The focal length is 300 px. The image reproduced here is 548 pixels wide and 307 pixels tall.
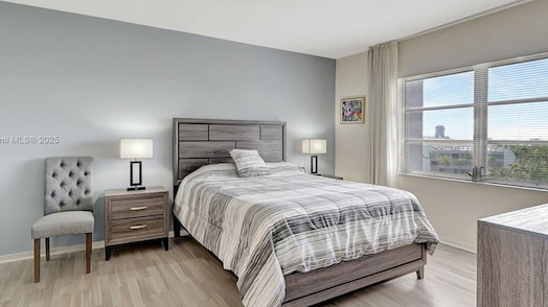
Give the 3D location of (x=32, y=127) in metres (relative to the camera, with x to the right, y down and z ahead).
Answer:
(-2.57, -0.27, 3.08)

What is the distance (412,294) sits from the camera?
8.47ft

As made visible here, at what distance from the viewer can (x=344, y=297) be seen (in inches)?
99.5

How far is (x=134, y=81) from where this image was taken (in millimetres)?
3574

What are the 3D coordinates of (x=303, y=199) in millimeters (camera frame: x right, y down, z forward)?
(233, 370, 2458)

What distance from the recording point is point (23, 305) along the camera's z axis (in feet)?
7.37

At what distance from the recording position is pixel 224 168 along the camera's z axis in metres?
3.81

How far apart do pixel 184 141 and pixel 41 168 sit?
1.56 metres

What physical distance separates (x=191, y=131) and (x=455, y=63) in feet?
11.1

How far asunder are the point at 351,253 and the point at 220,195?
122 cm

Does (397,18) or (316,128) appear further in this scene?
(316,128)

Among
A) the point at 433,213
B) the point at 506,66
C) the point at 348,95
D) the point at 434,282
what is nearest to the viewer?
the point at 434,282

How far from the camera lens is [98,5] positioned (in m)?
3.02

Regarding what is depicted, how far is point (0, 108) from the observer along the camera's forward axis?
2928mm

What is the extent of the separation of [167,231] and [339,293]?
2.02 m

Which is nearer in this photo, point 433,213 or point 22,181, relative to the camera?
point 22,181

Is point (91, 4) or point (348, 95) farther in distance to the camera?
point (348, 95)

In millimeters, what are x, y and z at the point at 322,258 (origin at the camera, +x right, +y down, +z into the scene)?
(332, 728, 2158)

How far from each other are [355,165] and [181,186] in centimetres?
282

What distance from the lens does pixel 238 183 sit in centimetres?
331

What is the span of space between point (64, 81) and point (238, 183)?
2.24 metres

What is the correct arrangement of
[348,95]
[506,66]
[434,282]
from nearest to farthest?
[434,282], [506,66], [348,95]

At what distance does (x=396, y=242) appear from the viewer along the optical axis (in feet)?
8.48
